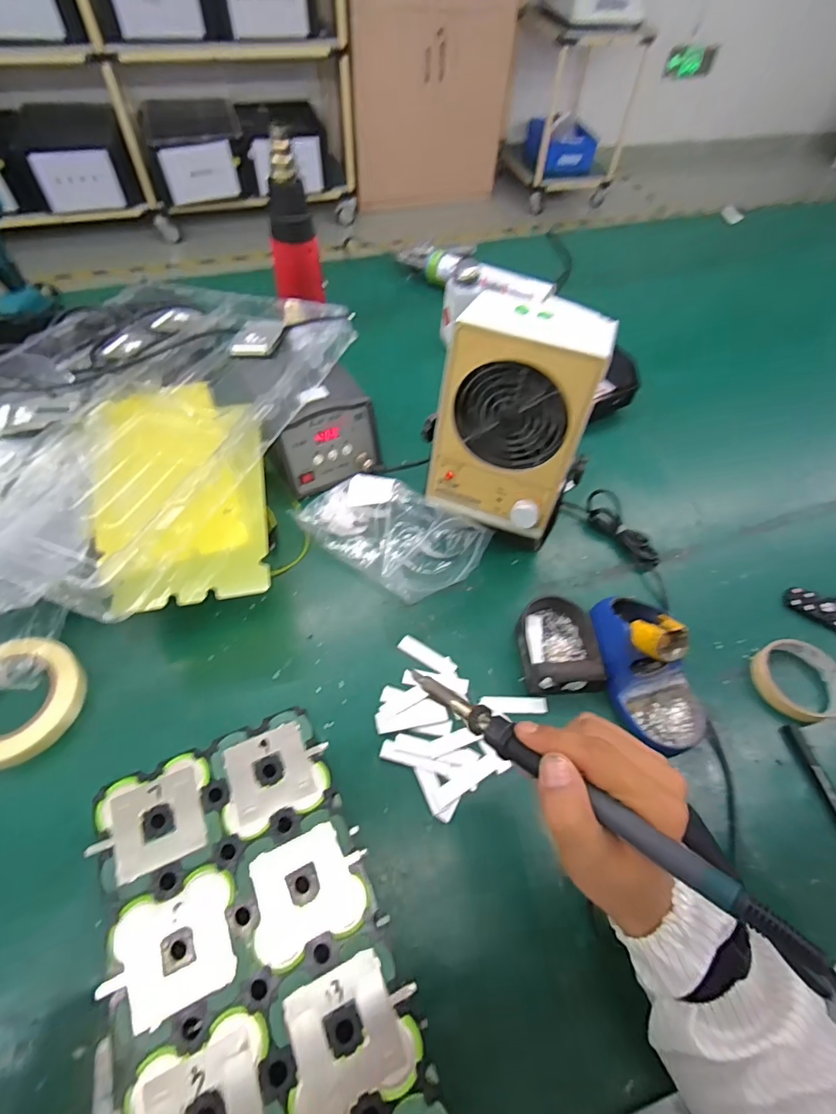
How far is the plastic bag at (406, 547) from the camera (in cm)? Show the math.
Edge pixels: (316, 496), (466, 578)
True size ≈ 20.0 cm
Size in pixels = √((466 − 316)² + (578 − 496)²) = 171 px
Focal length ≈ 500 px
Distance = focal length × true size ÷ size in pixels = 500 × 20.0 ÷ 171 = 58.5 cm
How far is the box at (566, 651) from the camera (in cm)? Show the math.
Edge pixels: (555, 596), (555, 693)
True size ≈ 10.3 cm
Size in pixels = 693 − 596 = 97 px
Distance = focal length × true size ÷ size in pixels = 500 × 10.3 ÷ 97 = 53.1 cm
